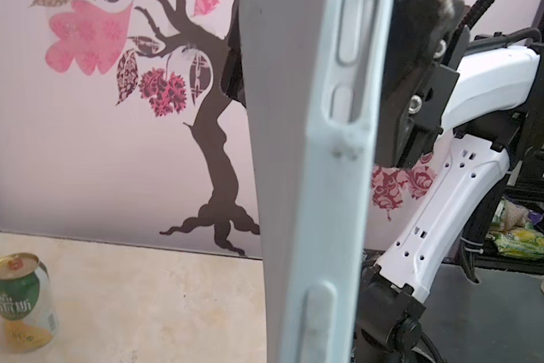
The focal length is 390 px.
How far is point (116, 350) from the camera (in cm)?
55.3
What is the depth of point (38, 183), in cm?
81.1
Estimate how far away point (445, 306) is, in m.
0.708
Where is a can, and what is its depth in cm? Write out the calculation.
Pixel: (22, 303)
Endpoints: (10, 254), (40, 347)
Apparent span = √((40 − 10)² + (347 − 254)²) = 98 px
Physical span ≈ 12.5 cm
Depth = focal length × physical span ÷ apparent span = 390 × 12.5 ÷ 98 = 49.7 cm
